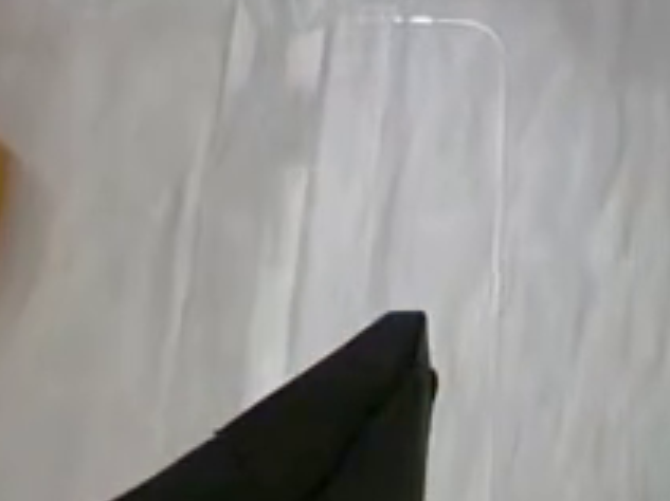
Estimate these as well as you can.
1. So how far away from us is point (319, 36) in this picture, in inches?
around 12.4 in
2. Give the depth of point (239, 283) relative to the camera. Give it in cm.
around 29.4 cm
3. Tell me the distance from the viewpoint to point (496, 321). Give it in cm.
around 27.6 cm
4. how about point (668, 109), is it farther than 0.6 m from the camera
no
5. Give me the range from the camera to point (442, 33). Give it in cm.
around 30.8 cm
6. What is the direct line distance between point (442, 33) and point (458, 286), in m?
around 0.080 m
